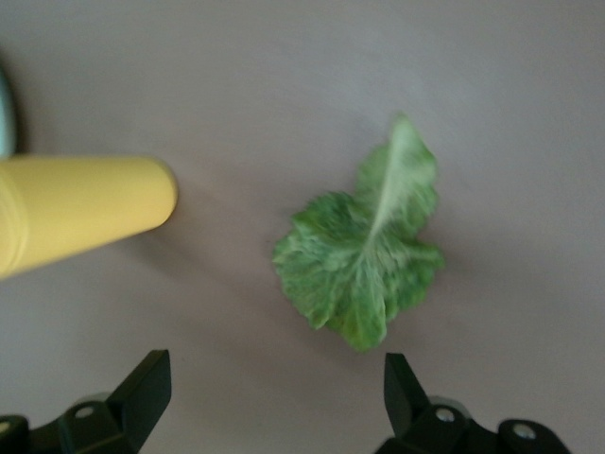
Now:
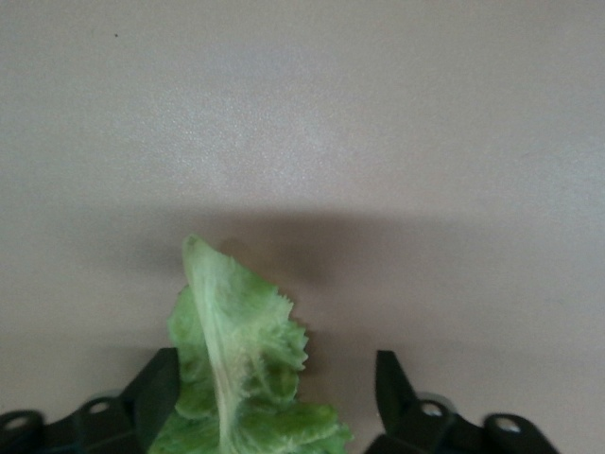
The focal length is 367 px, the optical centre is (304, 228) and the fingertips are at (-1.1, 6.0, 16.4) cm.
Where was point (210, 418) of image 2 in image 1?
[365, 225]
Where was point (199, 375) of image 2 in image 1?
[367, 200]
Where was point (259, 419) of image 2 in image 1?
[393, 235]
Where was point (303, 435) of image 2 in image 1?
[415, 251]
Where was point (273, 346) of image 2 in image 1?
[417, 194]
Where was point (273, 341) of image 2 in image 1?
[418, 191]
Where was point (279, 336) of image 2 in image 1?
[422, 190]
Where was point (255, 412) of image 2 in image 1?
[391, 231]
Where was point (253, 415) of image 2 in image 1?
[390, 232]
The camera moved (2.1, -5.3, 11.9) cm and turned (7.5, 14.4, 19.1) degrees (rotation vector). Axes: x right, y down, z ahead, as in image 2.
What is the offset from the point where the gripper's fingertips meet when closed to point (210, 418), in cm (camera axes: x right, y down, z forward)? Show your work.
Same point in image 1: (365, 225)
Lens distortion: small
Without the rotation = (365, 225) rotated by (-7.5, -14.4, -19.1) degrees = (277, 268)
Shift in y = 268 - 418 = -150 px
Pixels from centre = 268 - 228 = 40 px
Depth = (focal length · move down - pixels from centre · move ahead) / shift = (367 · (-5.3) - 40 · 11.9) / (-150) = (-1945.1 - 476) / (-150) = -2421.1 / (-150) = 16.1 cm
Right of the camera = (x - centre x) · depth / focal length = (210 - 304) · 16.1 / 367 = -4.1 cm
Down from the camera = (y - centre y) · depth / focal length = (418 - 228) · 16.1 / 367 = 8.3 cm
Offset = (right, down, depth) - fingertips = (-4.1, 8.3, 16.1) - (-1.1, 6.0, 16.4) = (-3.0, 2.3, -0.3) cm
Would the fingertips close on that exact spot? no
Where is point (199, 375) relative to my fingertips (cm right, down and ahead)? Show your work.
Same point in image 1: (367, 200)
Lens distortion: small
Without the rotation = (367, 200) rotated by (-7.5, -14.4, -19.1) degrees = (271, 244)
Shift in y = 244 - 375 = -131 px
Pixels from centre = 244 - 228 = 16 px
Depth = (focal length · move down - pixels from centre · move ahead) / shift = (367 · (-5.3) - 16 · 11.9) / (-131) = (-1945.1 - 190.4) / (-131) = -2135.5 / (-131) = 16.3 cm
Right of the camera = (x - centre x) · depth / focal length = (199 - 304) · 16.3 / 367 = -4.7 cm
Down from the camera = (y - centre y) · depth / focal length = (375 - 228) · 16.3 / 367 = 6.5 cm
Offset = (right, down, depth) - fingertips = (-4.7, 6.5, 16.3) - (-1.1, 6.0, 16.4) = (-3.6, 0.5, -0.1) cm
Would the fingertips close on that exact spot? maybe
